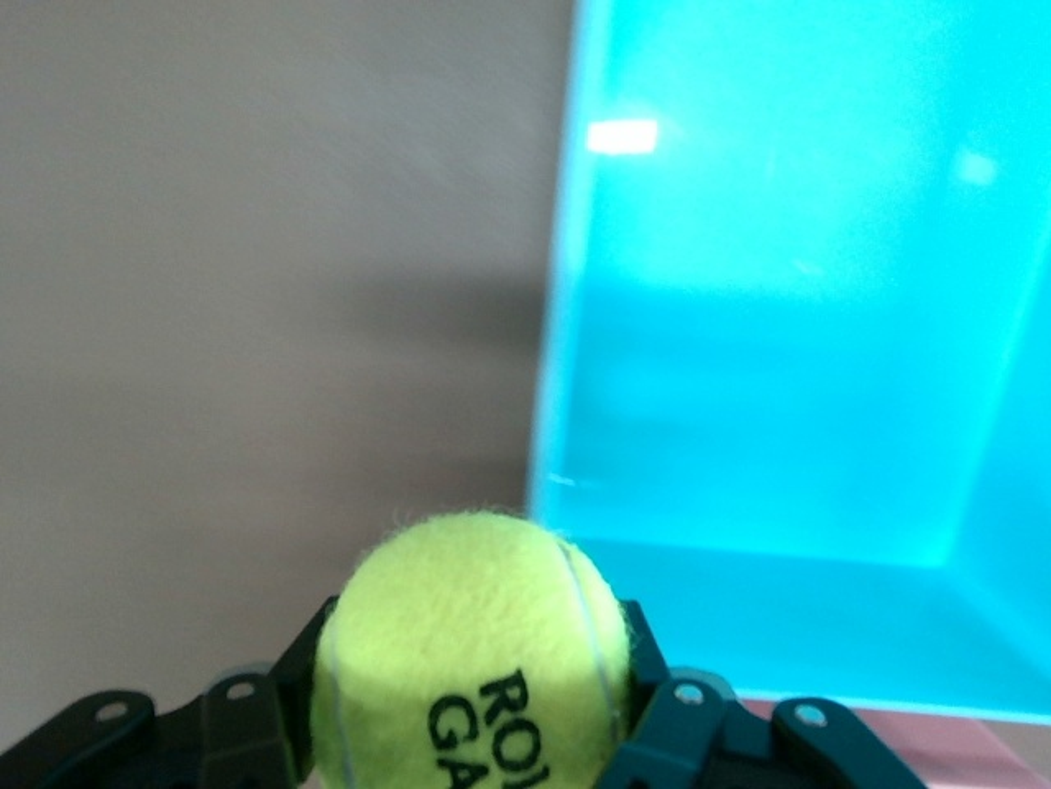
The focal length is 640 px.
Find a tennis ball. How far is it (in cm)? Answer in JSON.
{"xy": [472, 664], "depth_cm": 10.4}
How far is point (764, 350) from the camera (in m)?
0.312
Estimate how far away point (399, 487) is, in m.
0.328
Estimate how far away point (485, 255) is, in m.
0.297
